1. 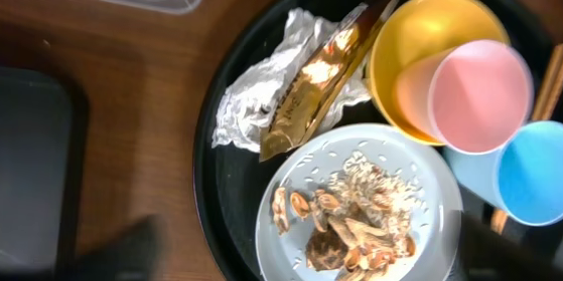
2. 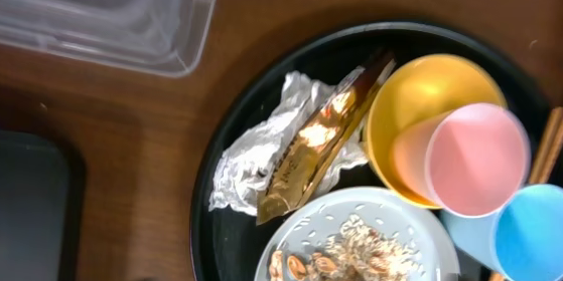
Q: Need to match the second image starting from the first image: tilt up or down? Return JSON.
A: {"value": "up"}
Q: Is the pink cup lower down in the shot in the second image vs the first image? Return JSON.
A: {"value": "yes"}
